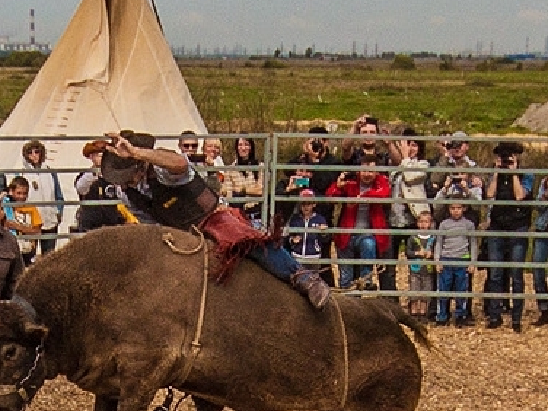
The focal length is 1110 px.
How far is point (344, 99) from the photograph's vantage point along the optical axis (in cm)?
4854

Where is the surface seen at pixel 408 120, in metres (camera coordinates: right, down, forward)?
(4.43, -2.82, 37.34)

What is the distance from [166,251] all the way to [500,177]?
5.66 m

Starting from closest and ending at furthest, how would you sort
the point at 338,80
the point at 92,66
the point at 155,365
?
1. the point at 155,365
2. the point at 92,66
3. the point at 338,80

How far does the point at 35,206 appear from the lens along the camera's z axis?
922 centimetres

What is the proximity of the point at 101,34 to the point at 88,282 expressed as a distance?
763cm

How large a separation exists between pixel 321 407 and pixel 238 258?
2.98 ft

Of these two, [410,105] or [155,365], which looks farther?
[410,105]

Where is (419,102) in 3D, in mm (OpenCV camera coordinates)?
(6006, -4289, 47104)

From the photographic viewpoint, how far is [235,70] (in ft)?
258

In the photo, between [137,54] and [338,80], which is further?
[338,80]

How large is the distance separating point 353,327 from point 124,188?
1385 millimetres

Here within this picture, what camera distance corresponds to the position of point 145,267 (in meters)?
5.42

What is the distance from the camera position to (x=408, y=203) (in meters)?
10.3

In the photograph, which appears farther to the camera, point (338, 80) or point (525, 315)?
point (338, 80)

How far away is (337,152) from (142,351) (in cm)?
661

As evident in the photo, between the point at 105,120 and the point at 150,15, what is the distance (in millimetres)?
1480

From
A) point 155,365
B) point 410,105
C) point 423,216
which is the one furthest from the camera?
point 410,105

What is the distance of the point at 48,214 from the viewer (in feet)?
32.3

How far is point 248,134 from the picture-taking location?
9.69m

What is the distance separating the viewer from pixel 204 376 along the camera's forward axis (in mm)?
5490

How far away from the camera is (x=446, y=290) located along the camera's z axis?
10.5m

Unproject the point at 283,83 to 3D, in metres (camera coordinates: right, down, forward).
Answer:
(0.48, -6.50, 59.47)
